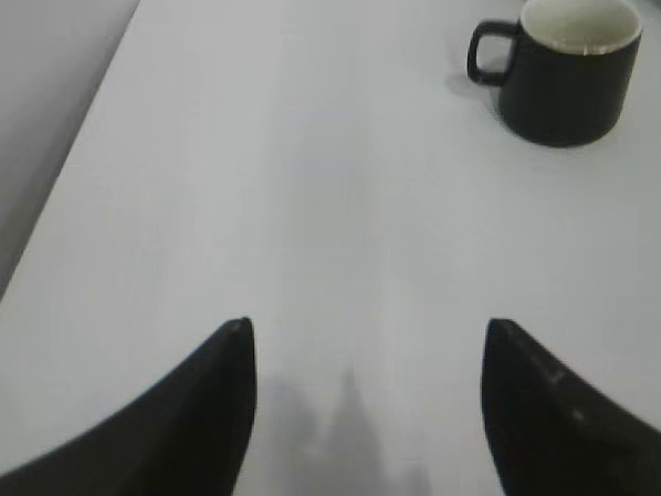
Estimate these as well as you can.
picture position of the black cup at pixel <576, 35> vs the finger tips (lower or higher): higher
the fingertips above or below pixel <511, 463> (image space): above
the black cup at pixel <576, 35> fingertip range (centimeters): 37
